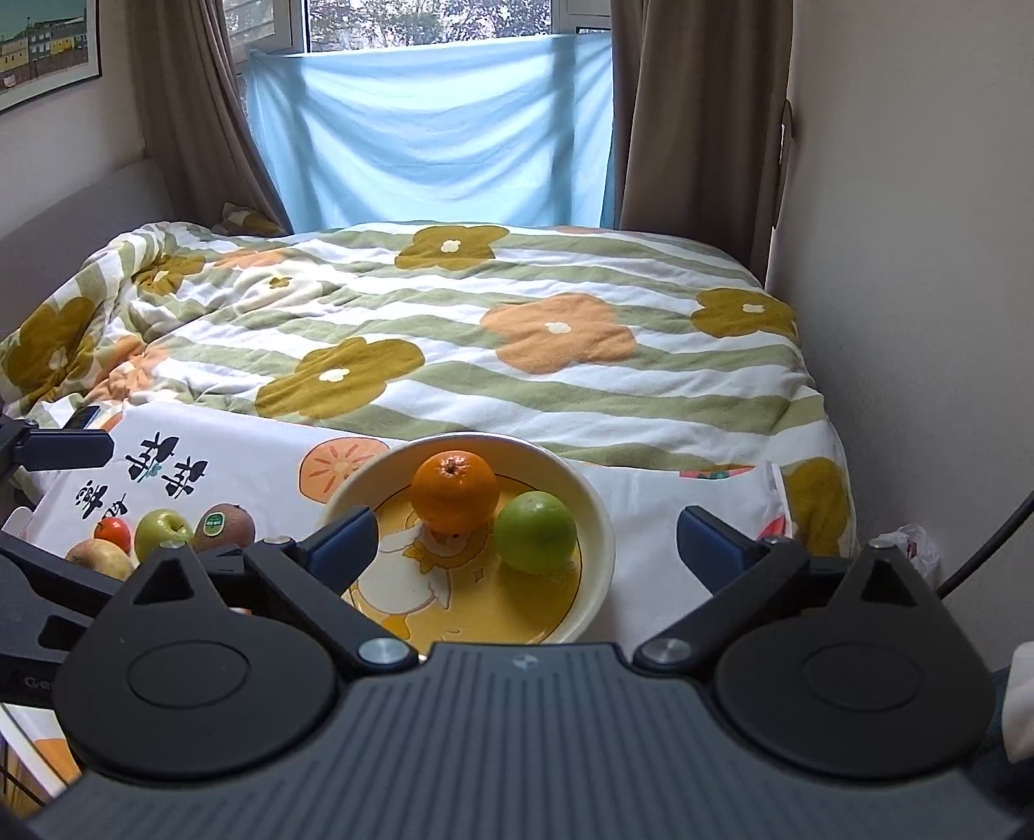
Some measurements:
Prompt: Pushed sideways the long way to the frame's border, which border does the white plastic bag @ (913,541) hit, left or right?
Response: Left.

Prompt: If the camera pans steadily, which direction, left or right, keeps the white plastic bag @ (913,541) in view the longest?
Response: Right.

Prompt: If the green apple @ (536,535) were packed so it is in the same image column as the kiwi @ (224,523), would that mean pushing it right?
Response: No.

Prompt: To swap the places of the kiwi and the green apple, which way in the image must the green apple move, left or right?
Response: Left.

